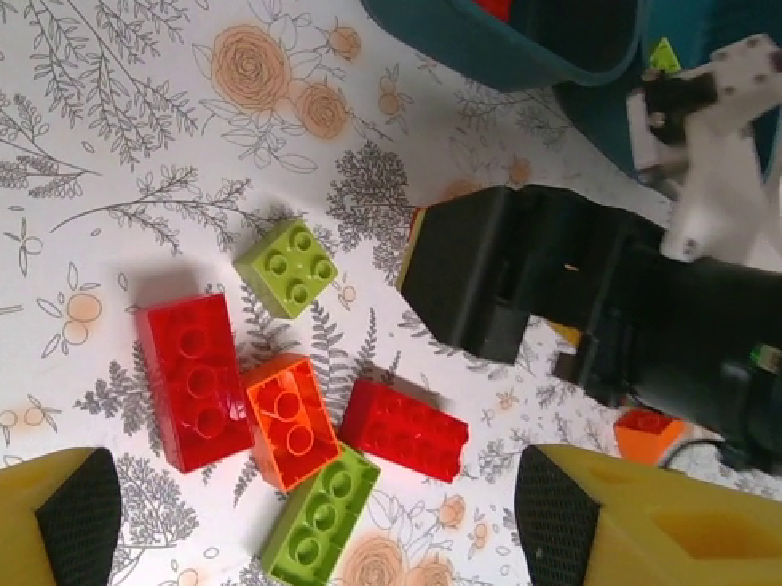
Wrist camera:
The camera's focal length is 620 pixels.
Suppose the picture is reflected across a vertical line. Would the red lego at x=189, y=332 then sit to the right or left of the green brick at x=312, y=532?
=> right
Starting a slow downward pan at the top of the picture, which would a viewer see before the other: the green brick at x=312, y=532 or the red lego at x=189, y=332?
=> the red lego
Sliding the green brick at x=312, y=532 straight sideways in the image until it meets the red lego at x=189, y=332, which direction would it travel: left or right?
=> left
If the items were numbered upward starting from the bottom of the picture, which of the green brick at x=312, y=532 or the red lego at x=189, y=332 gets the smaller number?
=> the green brick
